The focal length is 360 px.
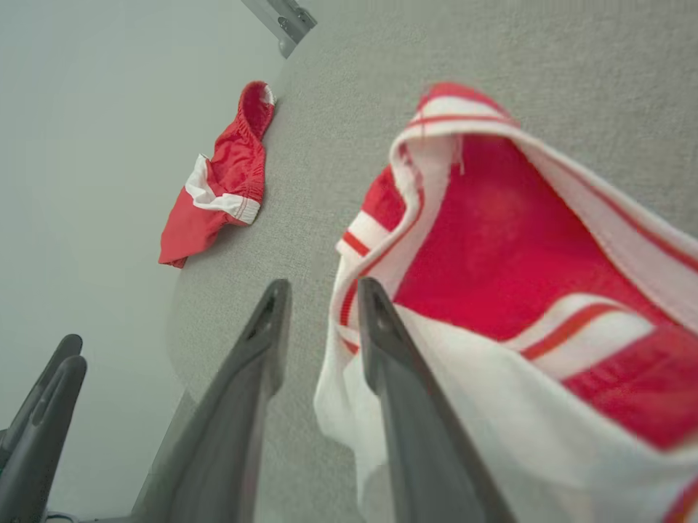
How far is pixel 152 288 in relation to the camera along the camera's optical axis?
73.8cm

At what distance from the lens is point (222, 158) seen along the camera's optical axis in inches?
16.77

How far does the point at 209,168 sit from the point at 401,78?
24.4cm

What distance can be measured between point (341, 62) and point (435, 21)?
10.8cm

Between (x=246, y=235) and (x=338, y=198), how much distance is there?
0.399 ft

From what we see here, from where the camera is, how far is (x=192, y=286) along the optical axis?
38.9 cm

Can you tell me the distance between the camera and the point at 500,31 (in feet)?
0.778

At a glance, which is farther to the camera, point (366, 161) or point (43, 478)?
point (366, 161)

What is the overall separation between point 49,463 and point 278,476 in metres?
0.134

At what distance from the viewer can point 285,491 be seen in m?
0.227

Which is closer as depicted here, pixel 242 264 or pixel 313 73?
pixel 242 264

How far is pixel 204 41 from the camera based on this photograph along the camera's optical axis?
28.73 inches

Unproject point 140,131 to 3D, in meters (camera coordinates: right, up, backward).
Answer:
(-0.416, 0.263, -0.677)

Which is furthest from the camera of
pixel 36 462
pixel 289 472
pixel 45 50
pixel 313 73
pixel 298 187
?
pixel 45 50

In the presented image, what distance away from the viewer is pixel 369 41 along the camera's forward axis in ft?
1.134

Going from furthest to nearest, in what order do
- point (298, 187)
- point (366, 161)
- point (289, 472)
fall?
1. point (298, 187)
2. point (366, 161)
3. point (289, 472)

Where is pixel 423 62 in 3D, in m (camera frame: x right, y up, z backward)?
(0.055, 0.149, -0.274)

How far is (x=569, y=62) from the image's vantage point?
196mm

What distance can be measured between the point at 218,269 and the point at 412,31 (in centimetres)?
28.0

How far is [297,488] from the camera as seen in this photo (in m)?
0.220

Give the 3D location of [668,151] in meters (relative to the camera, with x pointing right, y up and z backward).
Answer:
(0.126, 0.044, -0.151)

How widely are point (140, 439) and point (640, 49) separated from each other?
0.983m
